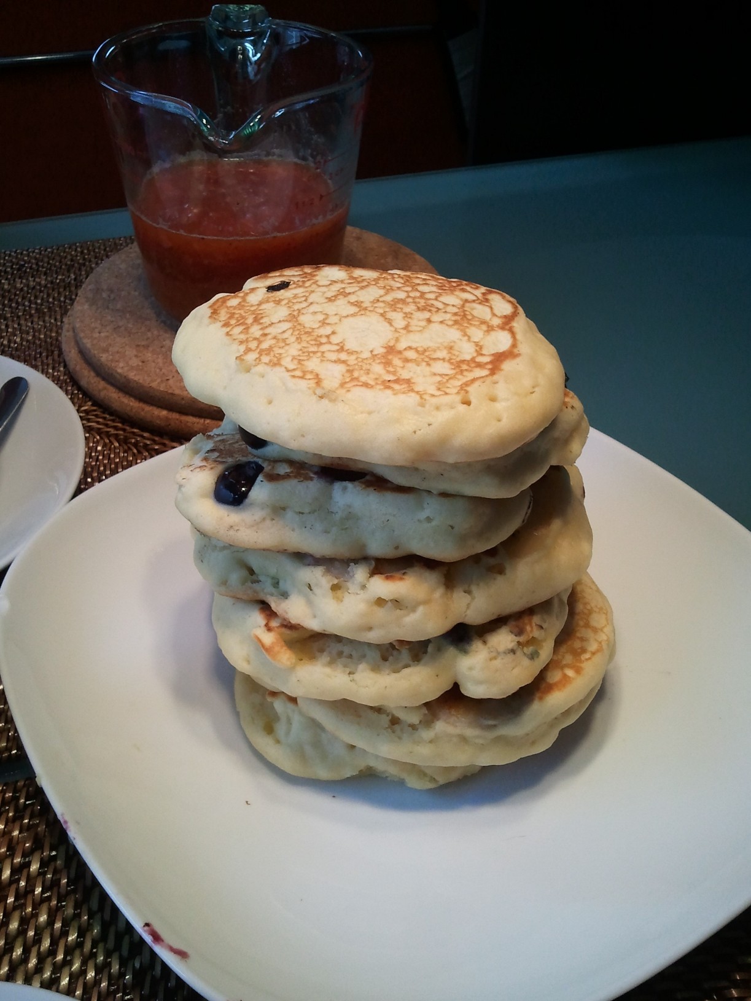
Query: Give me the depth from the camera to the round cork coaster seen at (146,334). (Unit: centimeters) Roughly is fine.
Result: Approximately 55cm.
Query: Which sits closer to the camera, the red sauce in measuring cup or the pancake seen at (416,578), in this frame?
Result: The pancake.
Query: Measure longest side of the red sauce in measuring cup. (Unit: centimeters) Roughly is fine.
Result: Approximately 10cm.
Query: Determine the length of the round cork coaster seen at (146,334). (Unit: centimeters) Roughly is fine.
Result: Approximately 17cm.
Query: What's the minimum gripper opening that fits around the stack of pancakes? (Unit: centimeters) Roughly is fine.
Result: Approximately 11cm.
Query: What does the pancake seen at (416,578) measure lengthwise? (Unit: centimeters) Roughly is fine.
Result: Approximately 11cm.
